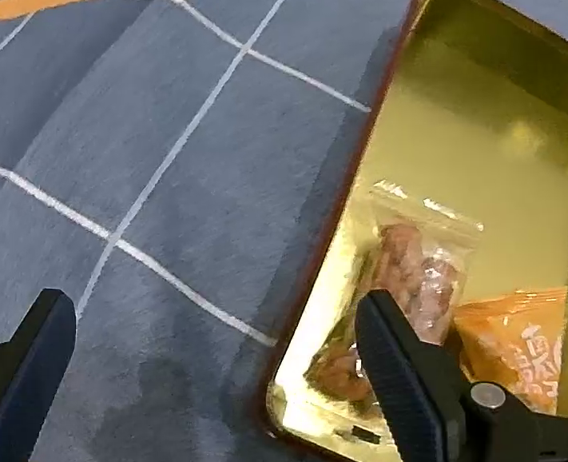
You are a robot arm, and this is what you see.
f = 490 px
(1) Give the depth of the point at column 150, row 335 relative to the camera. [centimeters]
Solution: 18.1 cm
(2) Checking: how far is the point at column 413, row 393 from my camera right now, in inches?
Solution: 3.3 in
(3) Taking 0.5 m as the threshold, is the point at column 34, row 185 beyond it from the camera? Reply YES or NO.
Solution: NO
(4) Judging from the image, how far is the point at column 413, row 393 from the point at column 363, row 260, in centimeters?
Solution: 11.6 cm
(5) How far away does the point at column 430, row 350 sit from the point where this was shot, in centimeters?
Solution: 9.4 cm
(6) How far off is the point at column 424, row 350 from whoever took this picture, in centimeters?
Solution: 9.3 cm
